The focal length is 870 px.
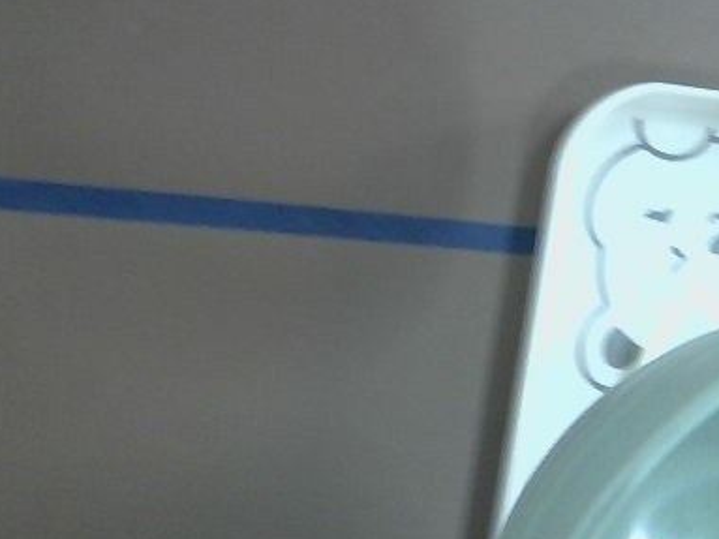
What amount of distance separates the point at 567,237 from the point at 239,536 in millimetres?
148

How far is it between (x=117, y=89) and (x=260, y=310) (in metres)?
0.08

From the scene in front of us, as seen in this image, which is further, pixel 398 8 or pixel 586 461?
pixel 398 8

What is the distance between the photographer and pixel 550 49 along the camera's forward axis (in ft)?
0.95

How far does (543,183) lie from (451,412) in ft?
0.28

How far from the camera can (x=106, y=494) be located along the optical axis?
0.926ft

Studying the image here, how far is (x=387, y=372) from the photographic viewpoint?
29.5cm

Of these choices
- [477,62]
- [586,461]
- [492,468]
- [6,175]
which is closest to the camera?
[586,461]

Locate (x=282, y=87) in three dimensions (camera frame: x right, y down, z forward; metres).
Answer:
(-0.024, -0.057, 0.273)

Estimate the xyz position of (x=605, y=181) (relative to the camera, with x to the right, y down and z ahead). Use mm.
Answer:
(86, -31, 299)

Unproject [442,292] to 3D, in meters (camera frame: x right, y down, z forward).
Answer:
(0.028, 0.008, 0.294)

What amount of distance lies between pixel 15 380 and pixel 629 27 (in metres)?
0.23

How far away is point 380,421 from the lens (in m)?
0.30

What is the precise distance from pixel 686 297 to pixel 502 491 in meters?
0.10

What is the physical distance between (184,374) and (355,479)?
0.221ft

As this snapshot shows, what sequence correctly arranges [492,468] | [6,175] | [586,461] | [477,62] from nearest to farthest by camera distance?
[586,461], [6,175], [477,62], [492,468]

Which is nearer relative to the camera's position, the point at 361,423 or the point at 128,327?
the point at 128,327

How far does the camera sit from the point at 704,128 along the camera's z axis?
0.30 meters

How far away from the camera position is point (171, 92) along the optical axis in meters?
0.27

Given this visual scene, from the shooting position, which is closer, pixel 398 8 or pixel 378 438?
pixel 398 8

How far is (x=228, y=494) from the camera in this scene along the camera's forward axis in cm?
29.0

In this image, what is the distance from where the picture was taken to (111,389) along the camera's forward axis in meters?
0.28

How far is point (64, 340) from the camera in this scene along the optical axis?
27.2 centimetres
